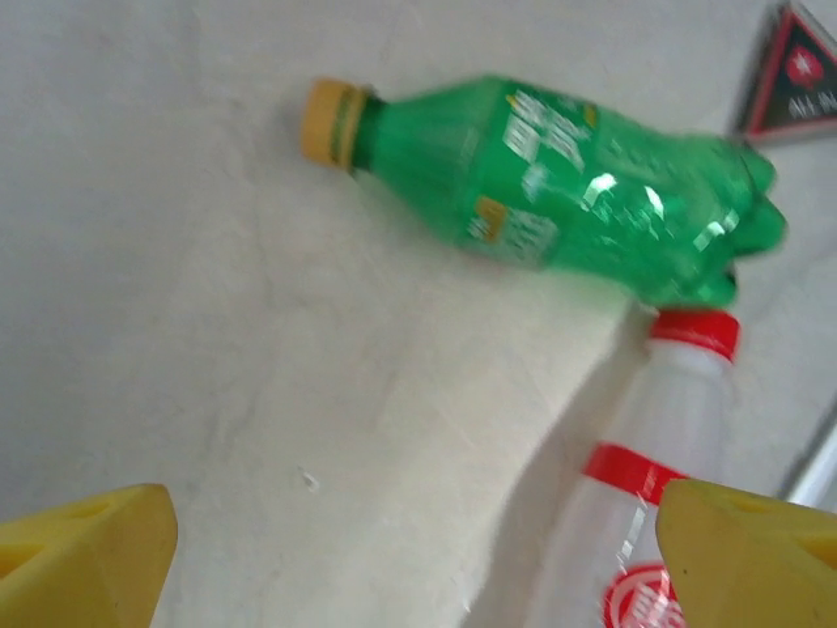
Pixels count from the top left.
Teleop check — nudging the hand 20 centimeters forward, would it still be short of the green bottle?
nope
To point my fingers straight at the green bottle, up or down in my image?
up
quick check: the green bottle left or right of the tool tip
right
